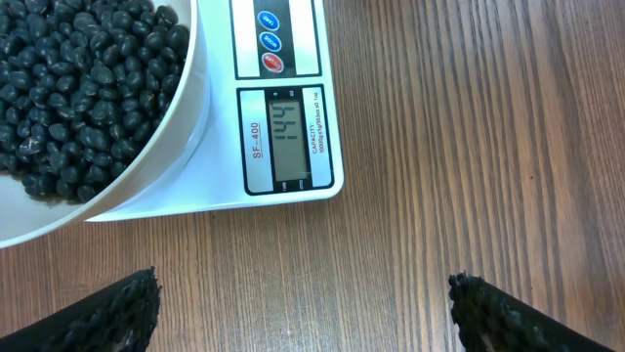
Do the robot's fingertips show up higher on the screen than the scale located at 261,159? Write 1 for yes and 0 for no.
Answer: 0
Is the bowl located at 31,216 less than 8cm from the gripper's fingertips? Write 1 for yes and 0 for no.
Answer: 0
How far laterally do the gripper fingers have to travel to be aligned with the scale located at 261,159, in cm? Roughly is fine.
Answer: left by 3cm
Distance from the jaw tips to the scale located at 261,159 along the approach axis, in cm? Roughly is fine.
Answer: 11cm
